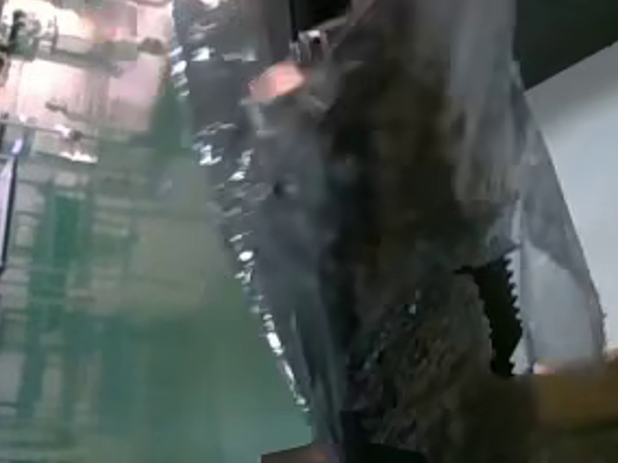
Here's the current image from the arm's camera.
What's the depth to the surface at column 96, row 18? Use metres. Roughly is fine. Roughly 5.2 m from the viewpoint.
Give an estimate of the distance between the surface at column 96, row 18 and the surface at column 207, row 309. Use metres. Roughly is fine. I'd say 2.8 m.
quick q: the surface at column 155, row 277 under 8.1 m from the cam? yes
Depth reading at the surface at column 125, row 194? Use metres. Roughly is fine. The surface at column 125, row 194 sits about 4.3 m away.
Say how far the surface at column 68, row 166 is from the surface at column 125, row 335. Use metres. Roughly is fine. It comes to 1.8 m.
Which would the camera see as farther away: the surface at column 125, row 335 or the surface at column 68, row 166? The surface at column 68, row 166 is farther.
